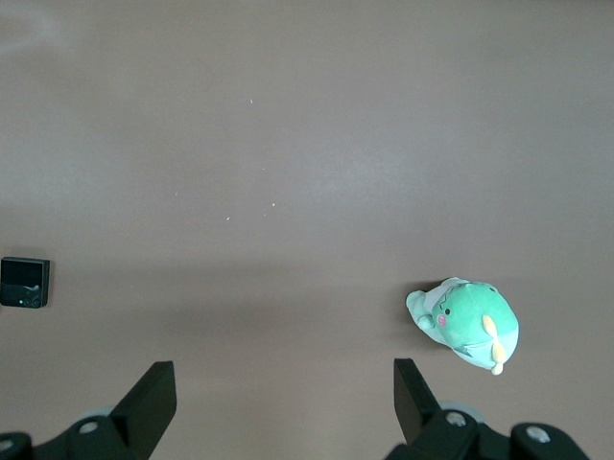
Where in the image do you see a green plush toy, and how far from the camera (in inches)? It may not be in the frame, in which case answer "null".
(467, 324), 19 inches

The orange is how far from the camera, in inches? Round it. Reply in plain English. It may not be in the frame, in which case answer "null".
null

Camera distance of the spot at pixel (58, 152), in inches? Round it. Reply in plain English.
About 25 inches from the camera.

